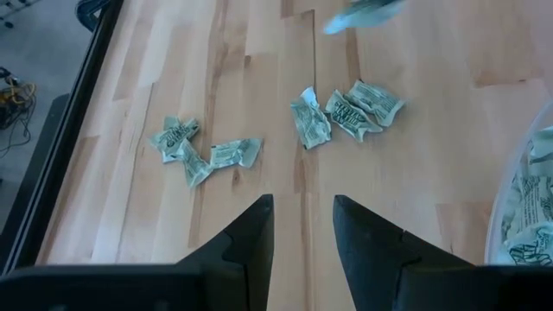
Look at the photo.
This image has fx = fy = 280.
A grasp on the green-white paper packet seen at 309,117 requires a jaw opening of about 0.028 meters.
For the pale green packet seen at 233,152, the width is 0.025 meters.
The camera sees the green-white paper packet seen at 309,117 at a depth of 0.265 meters.
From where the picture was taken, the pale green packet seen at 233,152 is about 0.283 meters away.
